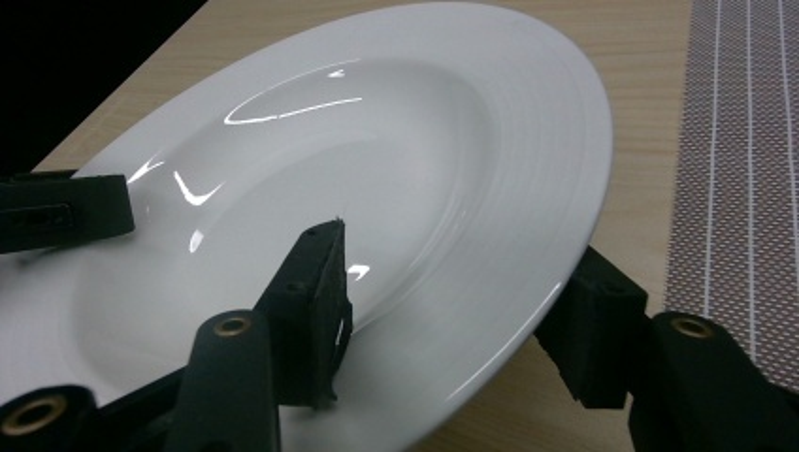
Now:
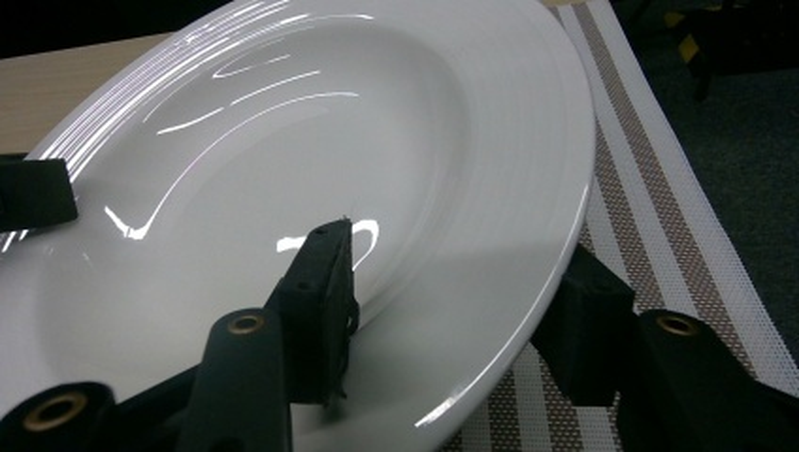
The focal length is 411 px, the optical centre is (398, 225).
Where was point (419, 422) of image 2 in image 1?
moved
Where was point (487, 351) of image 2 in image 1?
moved
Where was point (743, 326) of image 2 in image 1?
out of view
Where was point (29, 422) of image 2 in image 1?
on the gripper
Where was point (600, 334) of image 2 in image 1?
on the gripper
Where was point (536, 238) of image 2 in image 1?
moved
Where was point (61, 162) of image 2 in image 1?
moved
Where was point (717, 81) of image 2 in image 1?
out of view
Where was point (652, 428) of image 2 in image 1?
on the gripper
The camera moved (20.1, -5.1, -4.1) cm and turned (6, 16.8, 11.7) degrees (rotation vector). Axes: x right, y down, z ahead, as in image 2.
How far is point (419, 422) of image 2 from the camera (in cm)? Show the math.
Match in image 1: it moved, so can't triangulate
Estimated depth ≈ 6.5 cm
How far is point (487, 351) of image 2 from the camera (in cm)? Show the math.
Match in image 1: it moved, so can't triangulate
Estimated depth ≈ 6.8 cm
